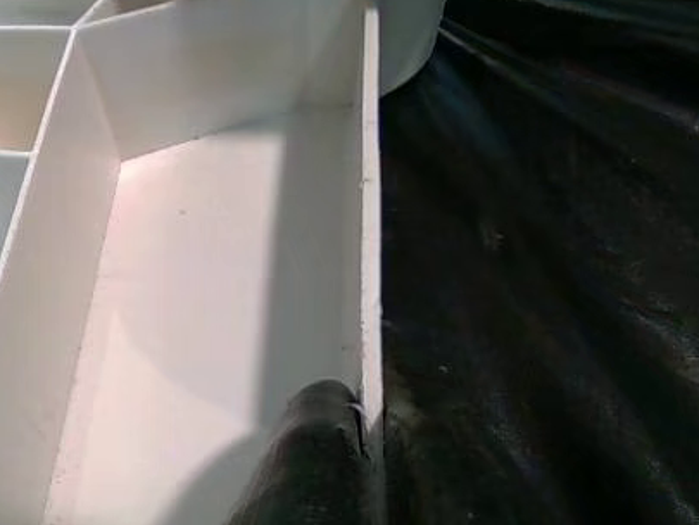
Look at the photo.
### What's the depth to the surface at (x=611, y=213) in centimeters?
15.4 cm.

### How far into the scene is the surface at (x=401, y=441), counting from the camera in centimeters?
7.4 cm.

### Who's closer to the camera, the surface at (x=359, y=512) or the surface at (x=542, y=356)?
The surface at (x=359, y=512).

